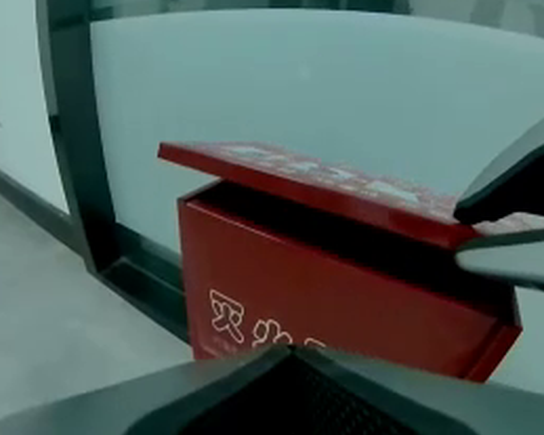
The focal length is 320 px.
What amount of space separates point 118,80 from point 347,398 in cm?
81.2

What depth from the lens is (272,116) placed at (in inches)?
20.28

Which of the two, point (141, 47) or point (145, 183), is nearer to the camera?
point (141, 47)

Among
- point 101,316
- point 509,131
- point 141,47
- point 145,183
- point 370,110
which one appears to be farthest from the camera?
point 101,316

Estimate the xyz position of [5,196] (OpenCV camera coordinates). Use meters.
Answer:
(-1.528, -0.091, 1.524)

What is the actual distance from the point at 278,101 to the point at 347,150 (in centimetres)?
14.0

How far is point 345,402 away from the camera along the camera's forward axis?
0.079 m

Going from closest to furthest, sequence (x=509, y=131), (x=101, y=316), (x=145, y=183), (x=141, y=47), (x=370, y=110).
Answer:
(x=509, y=131)
(x=370, y=110)
(x=141, y=47)
(x=145, y=183)
(x=101, y=316)

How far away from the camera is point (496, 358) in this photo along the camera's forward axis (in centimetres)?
18.5

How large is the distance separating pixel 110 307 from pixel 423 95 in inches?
42.17

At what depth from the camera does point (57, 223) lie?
1158 mm

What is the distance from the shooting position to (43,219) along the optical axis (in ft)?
4.098

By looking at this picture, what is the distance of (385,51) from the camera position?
0.373 meters

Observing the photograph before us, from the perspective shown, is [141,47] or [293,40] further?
[141,47]

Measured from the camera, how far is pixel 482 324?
185 mm

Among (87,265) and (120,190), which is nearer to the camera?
(120,190)

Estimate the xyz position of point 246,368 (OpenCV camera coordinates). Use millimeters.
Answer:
(-8, 46, 93)

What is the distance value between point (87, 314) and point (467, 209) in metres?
1.129

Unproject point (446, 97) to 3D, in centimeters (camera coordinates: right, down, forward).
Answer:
(22.7, -15.4, 36.1)

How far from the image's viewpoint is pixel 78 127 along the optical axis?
32.04 inches

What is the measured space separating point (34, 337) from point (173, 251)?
0.567m

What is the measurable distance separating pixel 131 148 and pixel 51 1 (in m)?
0.442

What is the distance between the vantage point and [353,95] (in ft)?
1.399
